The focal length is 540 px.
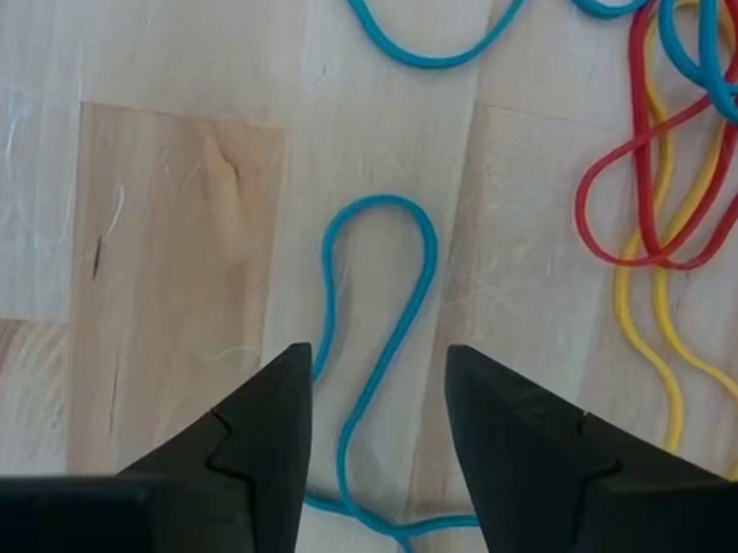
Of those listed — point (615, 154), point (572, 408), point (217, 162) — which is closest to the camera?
point (572, 408)

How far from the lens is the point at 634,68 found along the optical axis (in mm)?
137

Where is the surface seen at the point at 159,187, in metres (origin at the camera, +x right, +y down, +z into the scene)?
(-0.046, -0.019, 0.114)

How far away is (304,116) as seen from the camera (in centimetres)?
11.9

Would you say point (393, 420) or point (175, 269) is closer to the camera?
point (175, 269)

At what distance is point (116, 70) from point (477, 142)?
0.271ft

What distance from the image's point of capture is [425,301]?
13.6 cm

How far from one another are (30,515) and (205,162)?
9.2cm

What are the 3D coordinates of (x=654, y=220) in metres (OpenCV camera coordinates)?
(0.075, -0.015, 0.146)

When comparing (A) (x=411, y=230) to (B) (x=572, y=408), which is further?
(A) (x=411, y=230)

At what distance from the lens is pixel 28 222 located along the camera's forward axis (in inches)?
4.26

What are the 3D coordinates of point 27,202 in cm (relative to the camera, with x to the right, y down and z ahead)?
(-7.2, -1.6, 10.7)

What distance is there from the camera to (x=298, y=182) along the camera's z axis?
121 millimetres

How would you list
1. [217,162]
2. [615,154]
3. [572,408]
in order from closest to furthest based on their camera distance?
[572,408] → [217,162] → [615,154]

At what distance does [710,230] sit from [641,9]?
63 mm

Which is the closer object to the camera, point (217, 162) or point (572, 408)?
point (572, 408)

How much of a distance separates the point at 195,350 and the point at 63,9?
0.252 feet

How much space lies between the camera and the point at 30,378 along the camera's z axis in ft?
0.376

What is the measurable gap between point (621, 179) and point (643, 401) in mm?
66

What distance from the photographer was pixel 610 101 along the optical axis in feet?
0.451

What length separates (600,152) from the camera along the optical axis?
14.0 centimetres

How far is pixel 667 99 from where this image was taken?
0.461 ft
